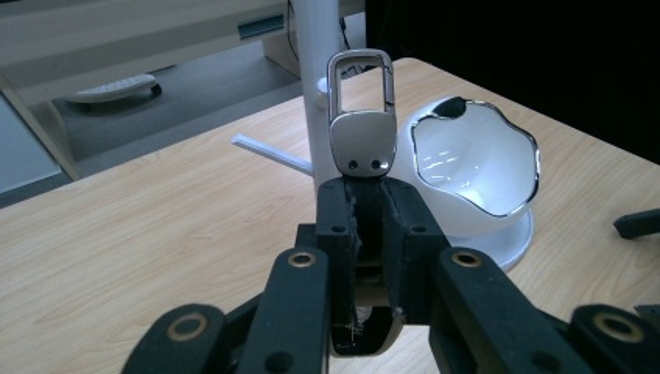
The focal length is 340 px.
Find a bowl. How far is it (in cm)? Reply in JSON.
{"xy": [466, 159], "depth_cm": 35.9}
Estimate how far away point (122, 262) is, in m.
0.328
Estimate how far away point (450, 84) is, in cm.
56.8
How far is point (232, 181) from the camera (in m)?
0.407
